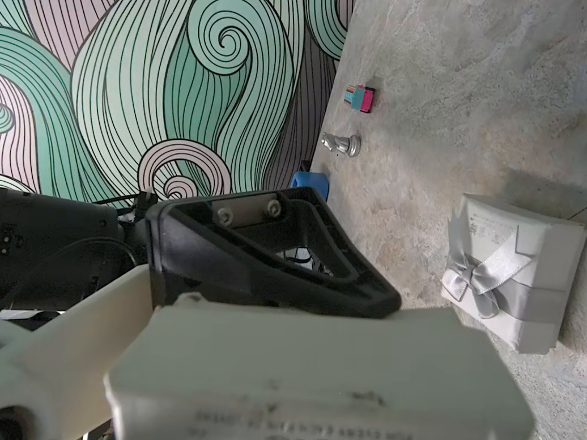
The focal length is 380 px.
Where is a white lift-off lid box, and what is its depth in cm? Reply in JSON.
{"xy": [300, 427], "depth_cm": 6.3}
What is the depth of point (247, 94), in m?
0.71
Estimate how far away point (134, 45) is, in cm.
62.8
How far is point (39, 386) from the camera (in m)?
0.12
